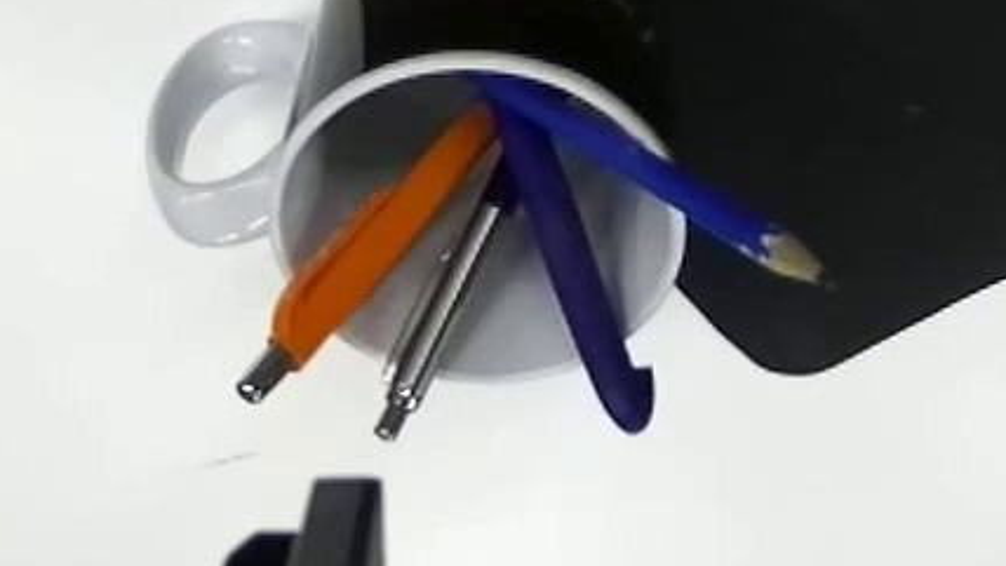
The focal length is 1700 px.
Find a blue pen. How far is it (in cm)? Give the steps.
Location: (530, 151)
Opposite edges: (509, 114), (640, 428)
Apparent size = √((640 − 509)² + (428 − 114)²) = 340 px
Physical size ≈ 7.3 cm
Depth = focal length × physical size / apparent size = 1700 × 7.3 / 340 = 36.5 cm
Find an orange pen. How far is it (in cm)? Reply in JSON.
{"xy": [393, 217], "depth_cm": 36.0}
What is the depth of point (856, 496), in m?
0.557
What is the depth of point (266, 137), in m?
0.407
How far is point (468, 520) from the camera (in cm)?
57.4
